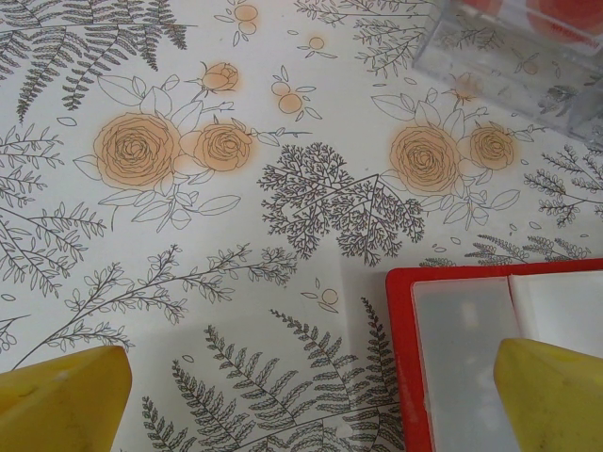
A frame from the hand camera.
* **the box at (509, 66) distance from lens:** 220 mm.
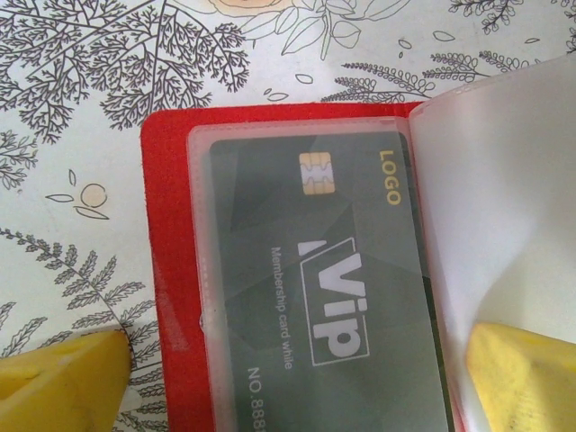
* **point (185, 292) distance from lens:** 96 mm.
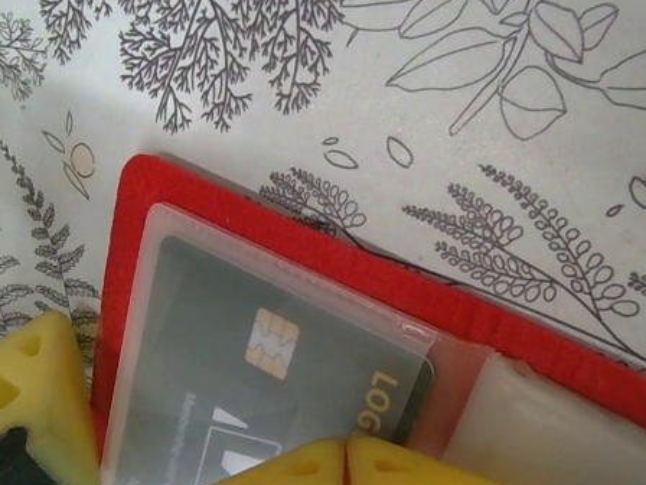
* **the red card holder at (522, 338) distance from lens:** 81 mm.
